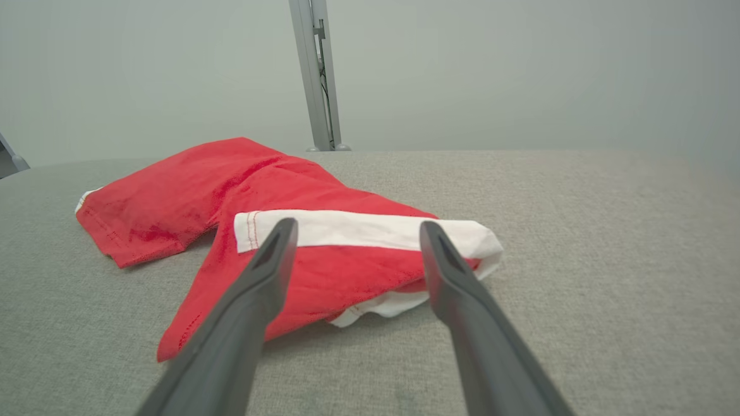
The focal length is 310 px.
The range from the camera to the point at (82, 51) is 67 cm.
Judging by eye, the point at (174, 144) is 78 cm from the camera.
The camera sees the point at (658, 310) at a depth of 19 cm.
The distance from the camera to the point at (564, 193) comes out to 30 cm.
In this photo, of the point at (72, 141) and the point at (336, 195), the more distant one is the point at (72, 141).
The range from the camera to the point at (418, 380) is 16 cm.
